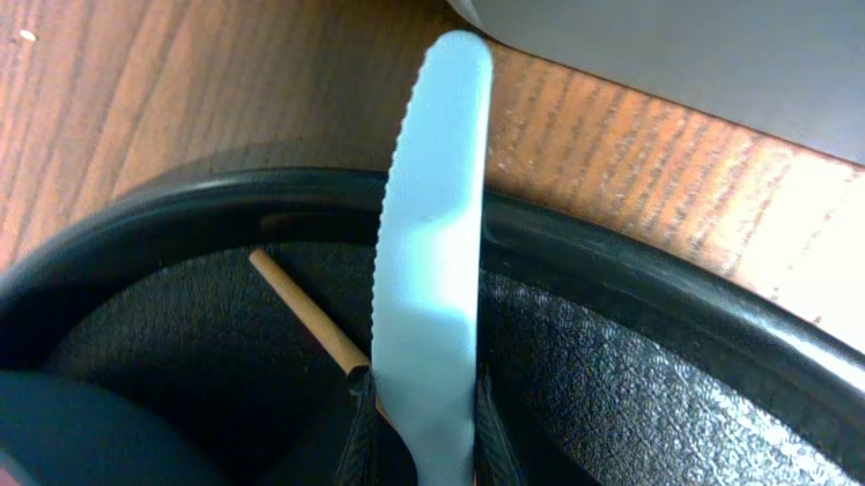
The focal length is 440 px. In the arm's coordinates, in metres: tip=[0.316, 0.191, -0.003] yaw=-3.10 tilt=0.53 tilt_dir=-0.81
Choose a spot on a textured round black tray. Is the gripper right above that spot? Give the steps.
Textured round black tray: pixel (791, 369)
Where the gripper would land: (427, 401)
Gap right in the picture ≈ 0.064 m
Gap up in the picture ≈ 0.015 m
Picture right, in the arm's axes = (cos(yaw), sin(yaw)) = (cos(-3.10), sin(-3.10)) = (-0.999, -0.042)
Picture up, in the arm's axes = (-sin(yaw), cos(yaw)) = (0.042, -0.999)
Move = gap right × picture right + gap up × picture up = 0.064 × (-0.999, -0.042) + 0.015 × (0.042, -0.999) = (-0.063, -0.018) m
New position = tip + move = (0.316, 0.191) + (-0.063, -0.018) = (0.253, 0.173) m
Distance to move = √((-0.063)² + (-0.018)²) = 0.066 m
Lined up (within 0.02 m)? 0.066 ≥ 0.02, so no
